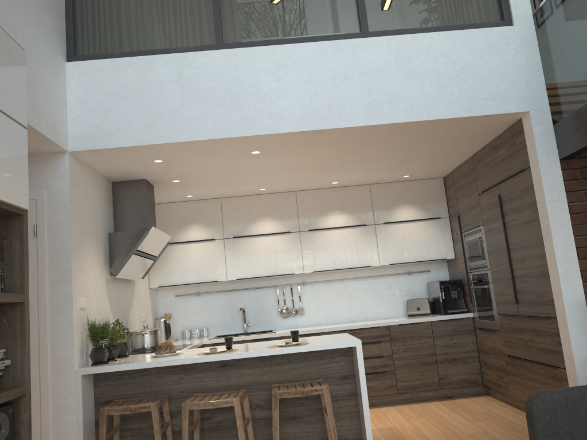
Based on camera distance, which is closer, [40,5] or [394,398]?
[40,5]

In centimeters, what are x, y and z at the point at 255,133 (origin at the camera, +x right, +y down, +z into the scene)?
(-28, -64, 377)

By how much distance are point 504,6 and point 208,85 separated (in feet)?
7.85

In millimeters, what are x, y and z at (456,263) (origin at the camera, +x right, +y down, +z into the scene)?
(1842, 489, 5743)

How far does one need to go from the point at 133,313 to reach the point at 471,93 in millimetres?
3629

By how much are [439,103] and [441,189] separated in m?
2.19

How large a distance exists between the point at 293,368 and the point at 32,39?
2864 mm

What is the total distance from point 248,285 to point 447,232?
7.79 feet

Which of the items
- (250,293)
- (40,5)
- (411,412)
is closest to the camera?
(40,5)

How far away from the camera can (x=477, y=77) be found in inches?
153

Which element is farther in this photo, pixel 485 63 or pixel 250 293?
pixel 250 293

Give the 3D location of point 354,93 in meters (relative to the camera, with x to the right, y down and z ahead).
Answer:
(0.46, -0.95, 3.84)

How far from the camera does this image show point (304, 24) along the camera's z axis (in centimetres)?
397

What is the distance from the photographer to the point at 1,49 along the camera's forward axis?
2.21m

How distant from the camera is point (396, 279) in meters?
6.02

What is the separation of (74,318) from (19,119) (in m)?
1.72

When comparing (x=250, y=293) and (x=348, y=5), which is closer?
(x=348, y=5)

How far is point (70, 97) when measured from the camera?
3.78 m

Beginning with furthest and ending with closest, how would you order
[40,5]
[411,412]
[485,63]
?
[411,412] → [485,63] → [40,5]

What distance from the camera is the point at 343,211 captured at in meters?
5.81

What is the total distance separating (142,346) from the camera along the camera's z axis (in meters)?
4.57

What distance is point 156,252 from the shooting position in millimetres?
4950

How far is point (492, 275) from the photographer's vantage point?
480 cm
